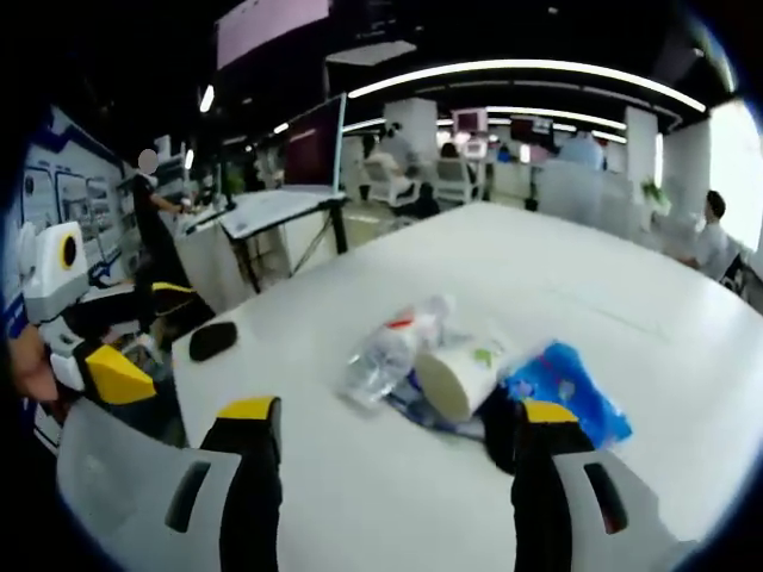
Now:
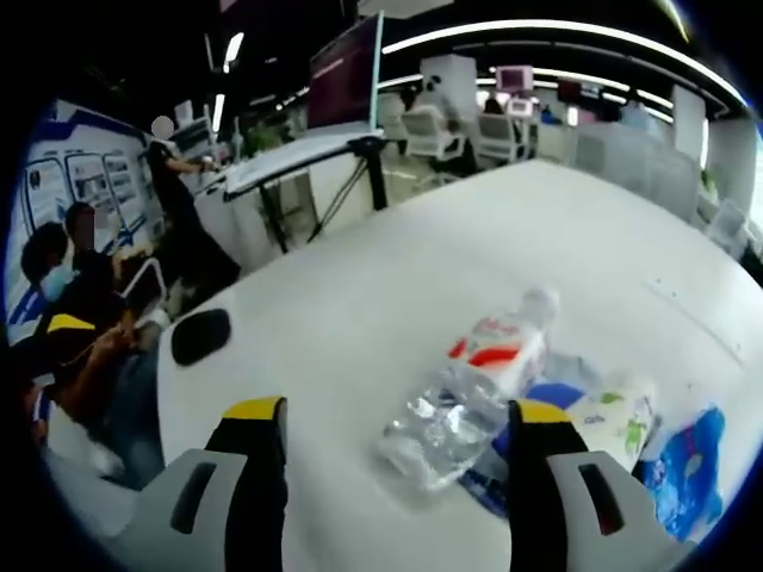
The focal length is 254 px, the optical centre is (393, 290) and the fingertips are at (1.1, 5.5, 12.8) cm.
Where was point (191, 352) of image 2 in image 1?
[204, 351]
